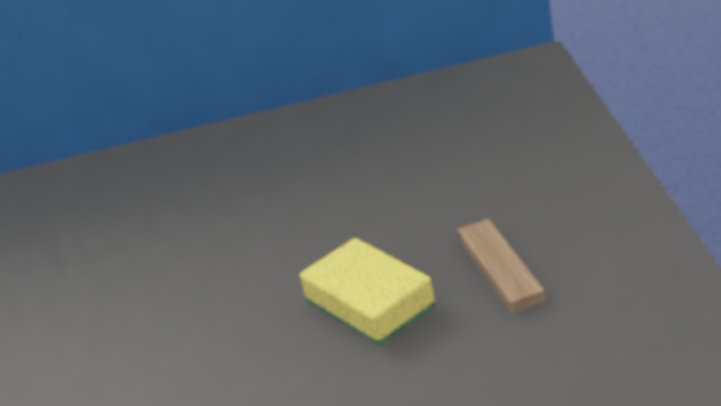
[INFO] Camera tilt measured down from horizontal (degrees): 33
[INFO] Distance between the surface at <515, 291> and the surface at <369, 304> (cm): 13.2
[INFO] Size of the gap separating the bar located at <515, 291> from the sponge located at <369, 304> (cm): 5.7
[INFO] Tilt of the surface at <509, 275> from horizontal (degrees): 0
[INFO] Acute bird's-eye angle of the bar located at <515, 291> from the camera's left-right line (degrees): 73
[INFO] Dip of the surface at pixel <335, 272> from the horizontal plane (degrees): 0
